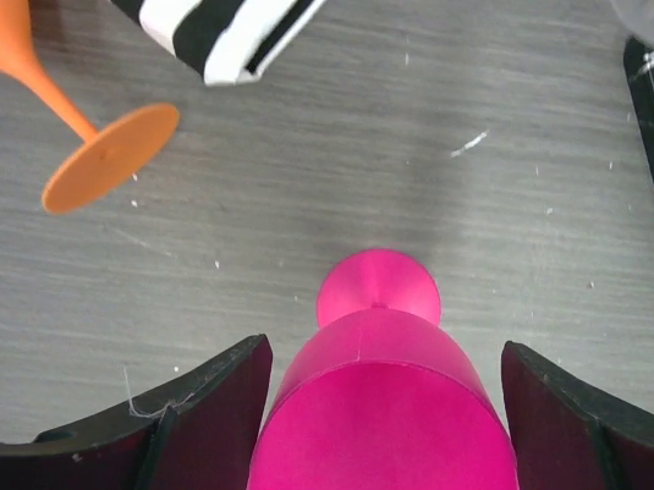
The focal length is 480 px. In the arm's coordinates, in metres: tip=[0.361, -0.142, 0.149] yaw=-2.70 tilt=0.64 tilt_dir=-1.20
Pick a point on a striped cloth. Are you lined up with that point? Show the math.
Striped cloth: at (229, 39)
Spot straight below the gripper: (384, 349)
Error right in the picture ≈ -0.070 m
Error up in the picture ≈ 0.116 m
Picture right, in the arm's axes = (cos(yaw), sin(yaw)) = (cos(-2.70), sin(-2.70)) = (-0.904, -0.427)
Picture up, in the arm's axes = (-sin(yaw), cos(yaw)) = (0.427, -0.904)
Move = error right × picture right + error up × picture up = -0.070 × (-0.904, -0.427) + 0.116 × (0.427, -0.904) = (0.113, -0.075) m
Target = tip + move = (0.361, -0.142) + (0.113, -0.075) = (0.474, -0.217) m
Distance to move = √(0.113² + (-0.075)²) = 0.136 m
Lined up (within 0.02 m)? 0.136 ≥ 0.02, so no
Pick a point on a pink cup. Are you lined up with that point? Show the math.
Pink cup: at (384, 485)
Spot straight below the gripper: (384, 349)
Error right in the picture ≈ -0.002 m
Error up in the picture ≈ -0.027 m
Picture right, in the arm's axes = (cos(yaw), sin(yaw)) = (cos(-2.70), sin(-2.70)) = (-0.904, -0.427)
Picture up, in the arm's axes = (-sin(yaw), cos(yaw)) = (0.427, -0.904)
Move = error right × picture right + error up × picture up = -0.002 × (-0.904, -0.427) + (-0.027) × (0.427, -0.904) = (-0.010, 0.025) m
Target = tip + move = (0.361, -0.142) + (-0.010, 0.025) = (0.351, -0.117) m
Distance to move = √((-0.010)² + 0.025²) = 0.027 m
Lined up (within 0.02 m)? 0.027 ≥ 0.02, so no
